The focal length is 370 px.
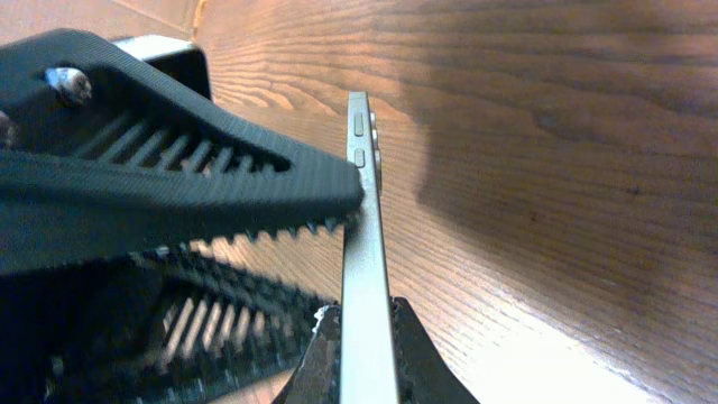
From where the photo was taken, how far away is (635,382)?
125 millimetres

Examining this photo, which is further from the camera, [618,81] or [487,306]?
[487,306]

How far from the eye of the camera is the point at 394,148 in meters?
0.238

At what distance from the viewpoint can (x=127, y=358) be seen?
9.2 centimetres

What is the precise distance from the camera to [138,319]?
10.1cm

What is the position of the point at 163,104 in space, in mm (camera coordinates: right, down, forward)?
(-43, -21, 81)

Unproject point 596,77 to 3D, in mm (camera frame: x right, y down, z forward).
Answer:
(101, -52, 152)

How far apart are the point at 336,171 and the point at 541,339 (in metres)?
0.124

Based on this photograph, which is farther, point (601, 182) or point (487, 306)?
point (487, 306)

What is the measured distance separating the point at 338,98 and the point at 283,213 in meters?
0.243

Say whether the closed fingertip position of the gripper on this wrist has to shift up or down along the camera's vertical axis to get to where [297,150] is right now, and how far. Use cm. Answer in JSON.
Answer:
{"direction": "up", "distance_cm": 4.6}

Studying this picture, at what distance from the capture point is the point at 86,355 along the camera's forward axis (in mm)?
91

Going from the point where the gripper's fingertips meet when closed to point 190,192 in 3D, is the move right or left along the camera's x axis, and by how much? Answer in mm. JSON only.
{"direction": "left", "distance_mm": 28}

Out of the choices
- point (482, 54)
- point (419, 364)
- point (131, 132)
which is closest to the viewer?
point (419, 364)

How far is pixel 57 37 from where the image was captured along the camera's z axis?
0.081m

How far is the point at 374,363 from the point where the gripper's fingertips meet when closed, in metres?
0.031

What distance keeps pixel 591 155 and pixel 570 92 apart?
1.22 inches

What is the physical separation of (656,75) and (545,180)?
0.177 feet

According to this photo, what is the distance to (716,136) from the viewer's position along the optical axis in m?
0.121

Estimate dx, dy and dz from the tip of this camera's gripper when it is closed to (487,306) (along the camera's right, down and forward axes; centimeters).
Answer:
(6.2, 1.5, 7.6)

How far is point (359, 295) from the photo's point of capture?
0.077 m

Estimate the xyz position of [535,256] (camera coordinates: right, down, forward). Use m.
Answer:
(0.079, 0.025, 0.158)

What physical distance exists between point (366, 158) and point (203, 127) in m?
0.054

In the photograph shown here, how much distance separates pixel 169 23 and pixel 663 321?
83.5cm

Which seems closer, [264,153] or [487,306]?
[264,153]

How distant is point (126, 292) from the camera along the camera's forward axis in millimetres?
105

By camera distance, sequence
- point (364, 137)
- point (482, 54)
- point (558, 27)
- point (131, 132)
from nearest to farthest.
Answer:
point (131, 132) < point (364, 137) < point (558, 27) < point (482, 54)
